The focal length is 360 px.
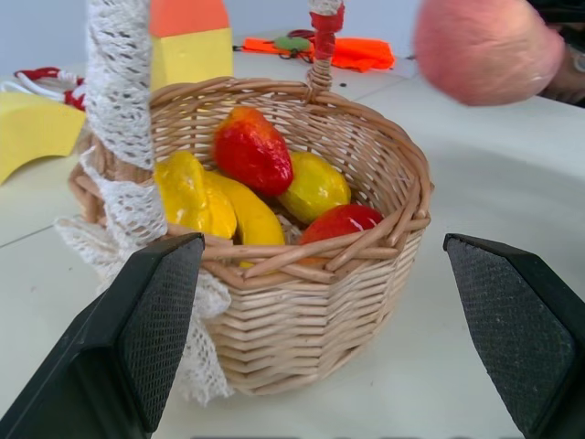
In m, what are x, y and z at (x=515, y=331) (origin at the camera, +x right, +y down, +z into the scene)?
(0.045, 0.022, 0.072)

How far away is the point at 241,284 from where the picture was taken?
13.1 centimetres

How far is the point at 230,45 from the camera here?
45.3 centimetres

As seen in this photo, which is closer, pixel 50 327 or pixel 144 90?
pixel 144 90

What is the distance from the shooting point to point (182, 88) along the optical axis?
9.62 inches

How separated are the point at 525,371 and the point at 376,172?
0.198 m

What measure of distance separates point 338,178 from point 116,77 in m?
0.188

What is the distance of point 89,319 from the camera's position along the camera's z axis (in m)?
0.061

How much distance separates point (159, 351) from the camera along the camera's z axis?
0.071 m

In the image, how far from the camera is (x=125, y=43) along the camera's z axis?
9.4cm

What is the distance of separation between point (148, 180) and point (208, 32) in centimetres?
37.5

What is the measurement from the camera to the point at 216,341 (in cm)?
15.2

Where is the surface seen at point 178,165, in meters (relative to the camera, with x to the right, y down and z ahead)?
(-0.073, -0.036, 0.233)

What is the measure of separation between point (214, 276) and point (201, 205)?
0.298 ft

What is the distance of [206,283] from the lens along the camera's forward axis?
0.128 meters

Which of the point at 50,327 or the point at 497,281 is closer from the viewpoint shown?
the point at 497,281

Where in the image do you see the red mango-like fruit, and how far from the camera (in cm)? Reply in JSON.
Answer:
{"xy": [251, 151], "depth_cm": 25.5}
